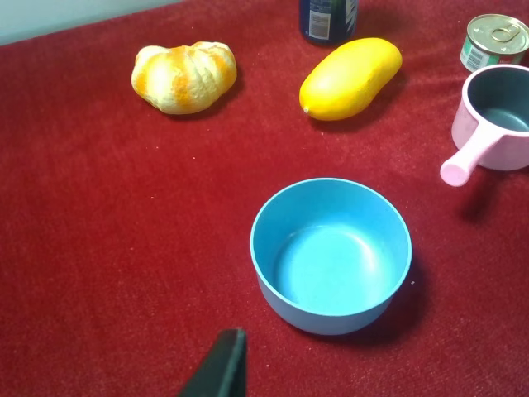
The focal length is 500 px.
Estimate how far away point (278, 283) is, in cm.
38.4
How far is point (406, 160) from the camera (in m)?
0.460
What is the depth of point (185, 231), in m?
0.420
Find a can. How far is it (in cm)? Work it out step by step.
Pixel: (327, 21)
Opposite edges: (299, 22), (355, 22)
Size in the image = 355 - 299 = 56 px
Physical size ≈ 6.1 cm
Distance from the camera = focal length · physical size / size in the image = 500 · 6.1 / 56 = 54.5 cm
